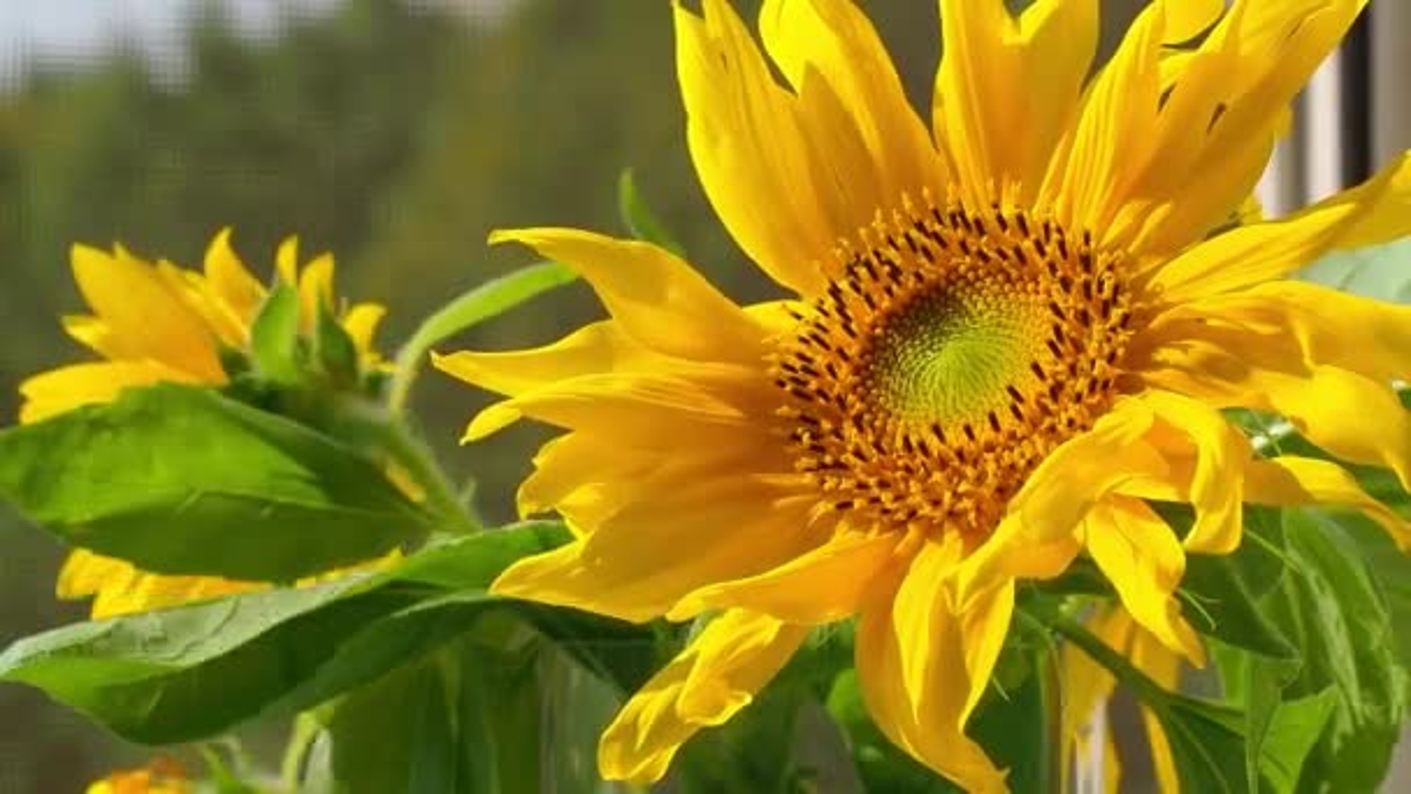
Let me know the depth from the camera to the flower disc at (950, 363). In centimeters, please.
Maybe 58.9 cm.
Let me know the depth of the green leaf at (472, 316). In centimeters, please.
Maybe 67.0 cm.
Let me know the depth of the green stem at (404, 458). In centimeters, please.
Maybe 65.6 cm.
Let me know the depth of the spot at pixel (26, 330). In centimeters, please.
Maybe 94.0 cm.
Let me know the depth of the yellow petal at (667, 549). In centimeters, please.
Maybe 56.7 cm.
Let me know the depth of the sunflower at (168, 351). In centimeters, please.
Maybe 70.1 cm.
